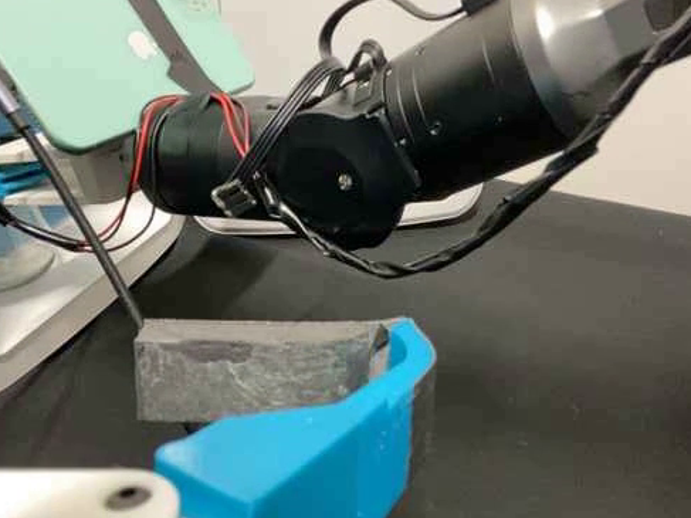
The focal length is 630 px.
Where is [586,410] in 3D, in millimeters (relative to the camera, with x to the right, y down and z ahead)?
(143, 90, 384)

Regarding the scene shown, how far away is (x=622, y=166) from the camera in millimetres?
642

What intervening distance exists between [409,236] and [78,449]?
1.115ft

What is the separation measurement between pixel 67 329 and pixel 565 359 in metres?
0.332

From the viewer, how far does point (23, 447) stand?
339 mm

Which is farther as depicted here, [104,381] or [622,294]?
[622,294]

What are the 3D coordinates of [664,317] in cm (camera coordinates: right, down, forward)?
(23.1, 4.3, 47.6)

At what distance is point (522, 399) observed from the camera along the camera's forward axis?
39.1 centimetres

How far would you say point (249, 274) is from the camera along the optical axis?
0.511 meters

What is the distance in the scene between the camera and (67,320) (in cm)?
42.0

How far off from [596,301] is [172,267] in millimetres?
333

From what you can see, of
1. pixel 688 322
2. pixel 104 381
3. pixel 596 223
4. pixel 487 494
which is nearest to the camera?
pixel 487 494

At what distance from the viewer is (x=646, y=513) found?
320mm

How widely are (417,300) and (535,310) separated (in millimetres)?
86

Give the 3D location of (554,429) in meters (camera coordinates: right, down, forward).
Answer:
(0.119, 0.097, 0.369)

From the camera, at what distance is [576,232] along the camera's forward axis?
0.595m

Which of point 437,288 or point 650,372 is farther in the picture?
point 437,288

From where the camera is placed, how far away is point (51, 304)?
0.417 metres

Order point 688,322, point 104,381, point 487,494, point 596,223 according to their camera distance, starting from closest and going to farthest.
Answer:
point 487,494
point 104,381
point 688,322
point 596,223

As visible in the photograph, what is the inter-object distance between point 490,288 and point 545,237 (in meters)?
0.113

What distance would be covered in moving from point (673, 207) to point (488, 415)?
0.375m

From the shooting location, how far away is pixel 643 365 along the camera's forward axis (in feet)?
1.393
